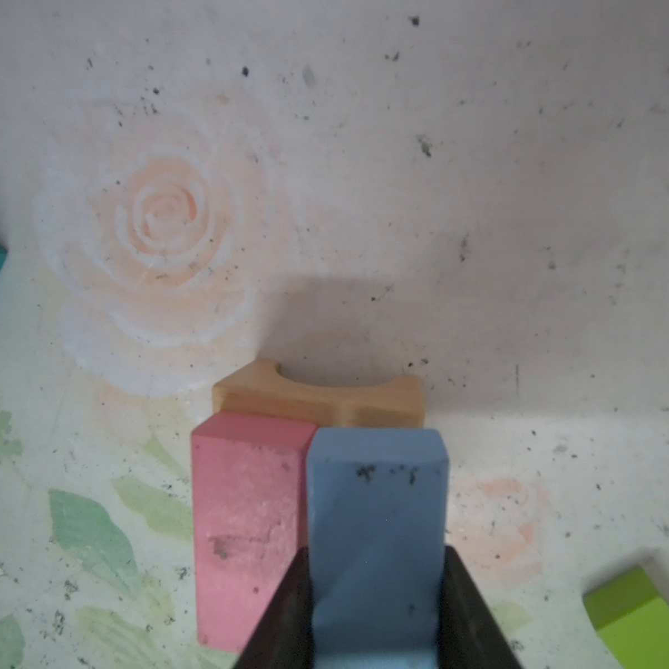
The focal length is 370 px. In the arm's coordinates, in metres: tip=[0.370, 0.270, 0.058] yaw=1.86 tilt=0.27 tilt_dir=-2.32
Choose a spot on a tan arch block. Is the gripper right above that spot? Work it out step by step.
Tan arch block: pixel (315, 400)
Going straight down, the gripper lands at: (371, 569)
Error right in the image ≈ -0.018 m
Error up in the image ≈ 0.035 m
Image right, in the arm's axes = (cos(yaw), sin(yaw)) = (cos(1.86), sin(1.86)) = (-0.285, 0.958)
Image up, in the arm's axes = (-sin(yaw), cos(yaw)) = (-0.958, -0.285)
Move = error right × image right + error up × image up = -0.018 × (-0.285, 0.958) + 0.035 × (-0.958, -0.285) = (-0.028, -0.027) m
Target = tip + move = (0.370, 0.270) + (-0.028, -0.027) = (0.342, 0.243) m
Distance to move = √((-0.028)² + (-0.027)²) = 0.039 m
Lined up (within 0.02 m)? 0.039 ≥ 0.02, so no
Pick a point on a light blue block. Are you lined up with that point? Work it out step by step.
Light blue block: pixel (376, 493)
Going straight down, the gripper lands at: (371, 569)
Error right in the image ≈ 0.003 m
Error up in the image ≈ 0.027 m
Image right, in the arm's axes = (cos(yaw), sin(yaw)) = (cos(1.86), sin(1.86)) = (-0.285, 0.958)
Image up, in the arm's axes = (-sin(yaw), cos(yaw)) = (-0.958, -0.285)
Move = error right × image right + error up × image up = 0.003 × (-0.285, 0.958) + 0.027 × (-0.958, -0.285) = (-0.027, -0.005) m
Target = tip + move = (0.370, 0.270) + (-0.027, -0.005) = (0.343, 0.265) m
Distance to move = √((-0.027)² + (-0.005)²) = 0.027 m
Lined up (within 0.02 m)? 0.027 ≥ 0.02, so no
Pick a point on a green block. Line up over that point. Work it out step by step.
Green block: pixel (645, 621)
Going straight down, the gripper lands at: (371, 569)
Error right in the image ≈ 0.087 m
Error up in the image ≈ -0.040 m
Image right, in the arm's axes = (cos(yaw), sin(yaw)) = (cos(1.86), sin(1.86)) = (-0.285, 0.958)
Image up, in the arm's axes = (-sin(yaw), cos(yaw)) = (-0.958, -0.285)
Move = error right × image right + error up × image up = 0.087 × (-0.285, 0.958) + (-0.040) × (-0.958, -0.285) = (0.014, 0.095) m
Target = tip + move = (0.370, 0.270) + (0.014, 0.095) = (0.384, 0.365) m
Distance to move = √(0.014² + 0.095²) = 0.096 m
Lined up already (within 0.02 m)? 0.096 ≥ 0.02, so no
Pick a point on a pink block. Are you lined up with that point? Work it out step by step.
Pink block: pixel (248, 510)
Going straight down, the gripper lands at: (371, 569)
Error right in the image ≈ -0.030 m
Error up in the image ≈ 0.014 m
Image right, in the arm's axes = (cos(yaw), sin(yaw)) = (cos(1.86), sin(1.86)) = (-0.285, 0.958)
Image up, in the arm's axes = (-sin(yaw), cos(yaw)) = (-0.958, -0.285)
Move = error right × image right + error up × image up = -0.030 × (-0.285, 0.958) + 0.014 × (-0.958, -0.285) = (-0.005, -0.033) m
Target = tip + move = (0.370, 0.270) + (-0.005, -0.033) = (0.365, 0.237) m
Distance to move = √((-0.005)² + (-0.033)²) = 0.033 m
Lined up (within 0.02 m)? 0.033 ≥ 0.02, so no
